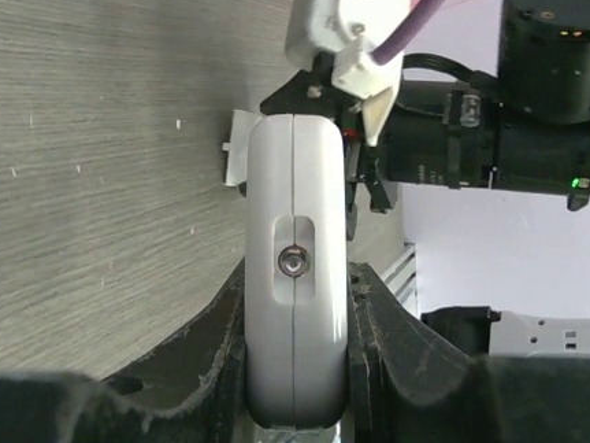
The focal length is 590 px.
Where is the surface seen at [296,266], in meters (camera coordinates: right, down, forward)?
(0.000, 0.007, 0.097)

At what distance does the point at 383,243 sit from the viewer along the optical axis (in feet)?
2.421

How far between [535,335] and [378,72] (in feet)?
1.152

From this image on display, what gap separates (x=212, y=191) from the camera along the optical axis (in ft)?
1.214

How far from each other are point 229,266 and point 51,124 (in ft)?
0.545

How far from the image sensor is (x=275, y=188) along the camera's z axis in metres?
0.098

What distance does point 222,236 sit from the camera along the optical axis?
38.0 cm

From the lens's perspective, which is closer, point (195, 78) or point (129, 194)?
point (129, 194)

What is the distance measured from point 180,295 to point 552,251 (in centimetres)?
61.7

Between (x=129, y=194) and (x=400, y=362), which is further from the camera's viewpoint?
(x=129, y=194)

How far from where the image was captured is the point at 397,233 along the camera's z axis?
79.6cm

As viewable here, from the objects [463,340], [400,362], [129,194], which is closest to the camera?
[400,362]

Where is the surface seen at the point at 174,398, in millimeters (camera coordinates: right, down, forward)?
(-13, 19, 66)

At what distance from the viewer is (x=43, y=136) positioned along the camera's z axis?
0.249 m

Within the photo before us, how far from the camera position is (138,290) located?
0.307 meters

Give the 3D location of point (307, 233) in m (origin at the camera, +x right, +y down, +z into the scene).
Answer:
(0.002, 0.002, 0.099)

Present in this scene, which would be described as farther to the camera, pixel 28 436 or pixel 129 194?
pixel 129 194

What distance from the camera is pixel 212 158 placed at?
0.369 meters

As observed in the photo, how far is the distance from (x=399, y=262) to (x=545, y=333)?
0.321 metres

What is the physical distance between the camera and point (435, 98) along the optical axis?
30.0 centimetres

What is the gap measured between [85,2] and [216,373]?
0.238 metres

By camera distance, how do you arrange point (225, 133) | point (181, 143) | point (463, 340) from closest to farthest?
point (181, 143)
point (225, 133)
point (463, 340)

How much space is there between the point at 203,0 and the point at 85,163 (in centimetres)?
14.1
